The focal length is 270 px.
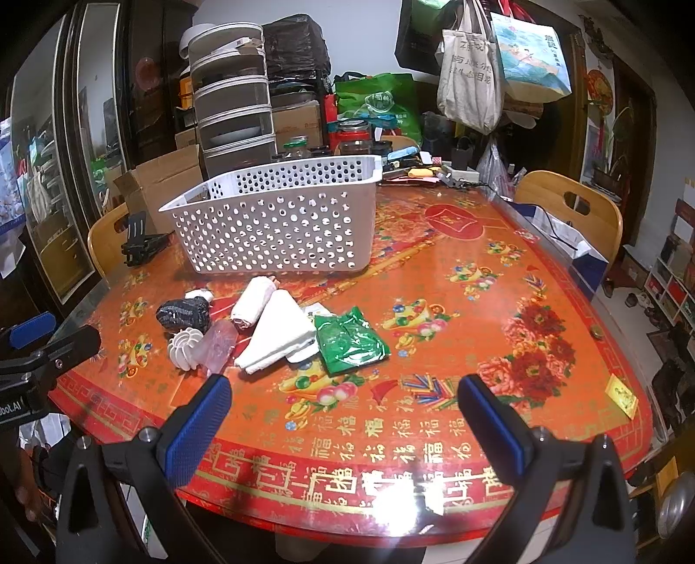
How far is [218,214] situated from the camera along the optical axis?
283 millimetres

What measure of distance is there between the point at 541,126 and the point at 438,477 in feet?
4.049

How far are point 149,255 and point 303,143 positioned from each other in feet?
1.442

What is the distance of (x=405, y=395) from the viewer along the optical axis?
0.669 ft

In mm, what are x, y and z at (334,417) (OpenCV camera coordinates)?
(-8, 93, 194)

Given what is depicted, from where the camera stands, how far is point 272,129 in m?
0.682

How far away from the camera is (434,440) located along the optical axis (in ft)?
0.557

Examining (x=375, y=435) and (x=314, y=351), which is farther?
(x=314, y=351)

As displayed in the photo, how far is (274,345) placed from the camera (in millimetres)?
223

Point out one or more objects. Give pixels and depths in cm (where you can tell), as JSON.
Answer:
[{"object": "black folded holder", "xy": [140, 243], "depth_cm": 43.3}, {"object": "rolled white cloth", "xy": [253, 300], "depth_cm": 27.4}, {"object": "yellow card", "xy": [623, 395]}, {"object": "folded white cloth", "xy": [277, 336], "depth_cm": 22.8}, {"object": "green packet", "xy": [350, 343], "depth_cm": 23.3}, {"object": "white perforated basket", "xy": [277, 221], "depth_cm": 28.4}]

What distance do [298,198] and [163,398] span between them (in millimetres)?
250

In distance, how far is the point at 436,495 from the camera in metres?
0.136

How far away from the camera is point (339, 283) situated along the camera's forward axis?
33.0 cm

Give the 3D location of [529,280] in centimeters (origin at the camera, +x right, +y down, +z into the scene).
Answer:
(25.6, -2.4, 30.7)

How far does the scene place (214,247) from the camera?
319 millimetres

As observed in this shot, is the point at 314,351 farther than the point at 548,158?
No

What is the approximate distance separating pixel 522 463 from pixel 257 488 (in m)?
0.173

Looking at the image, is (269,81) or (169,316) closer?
(169,316)
